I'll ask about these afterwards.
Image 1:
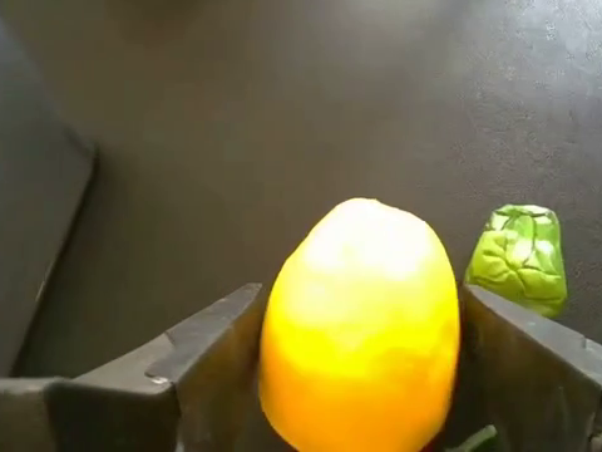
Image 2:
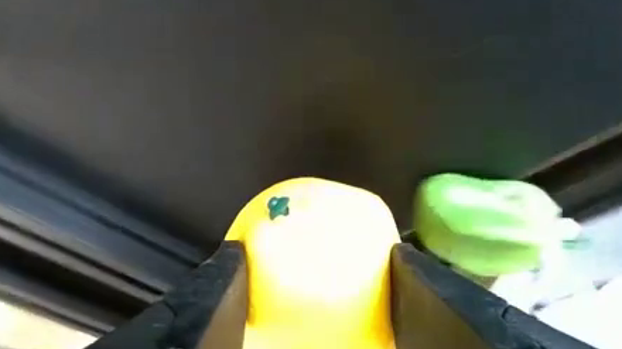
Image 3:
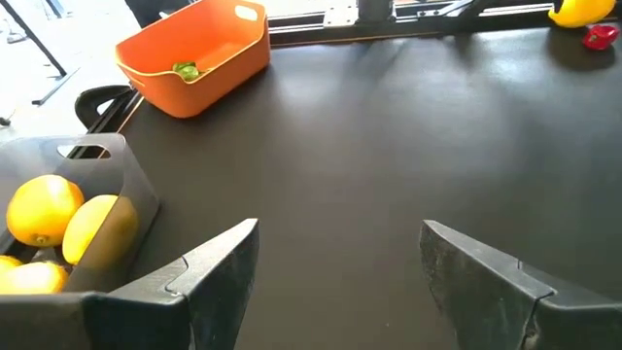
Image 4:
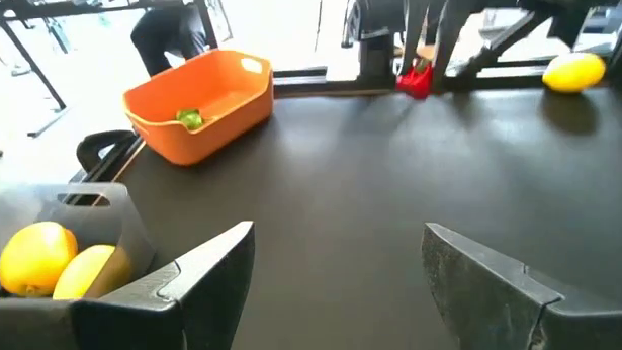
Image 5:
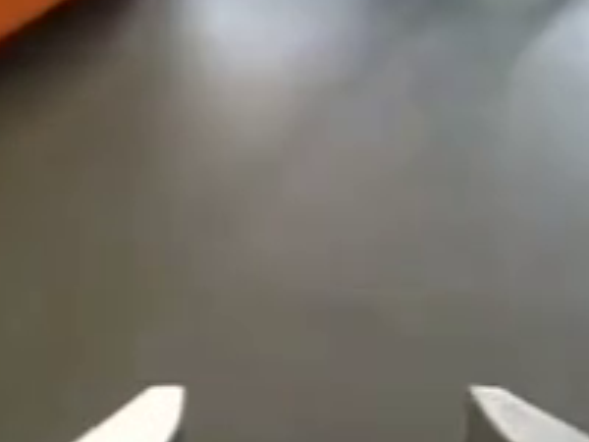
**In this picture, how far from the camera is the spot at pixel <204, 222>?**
around 37.5 centimetres

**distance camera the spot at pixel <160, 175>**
around 39.4 centimetres

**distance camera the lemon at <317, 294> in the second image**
around 9.4 centimetres

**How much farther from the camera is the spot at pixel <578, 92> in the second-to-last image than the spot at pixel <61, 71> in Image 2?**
34.0 centimetres

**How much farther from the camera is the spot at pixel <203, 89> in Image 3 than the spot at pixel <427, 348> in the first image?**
31.5 centimetres

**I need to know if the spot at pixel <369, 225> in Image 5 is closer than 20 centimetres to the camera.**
no

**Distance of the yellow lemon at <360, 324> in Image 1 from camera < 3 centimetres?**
no

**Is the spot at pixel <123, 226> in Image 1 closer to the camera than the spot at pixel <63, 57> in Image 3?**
yes

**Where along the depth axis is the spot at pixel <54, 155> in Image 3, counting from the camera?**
around 31.4 centimetres

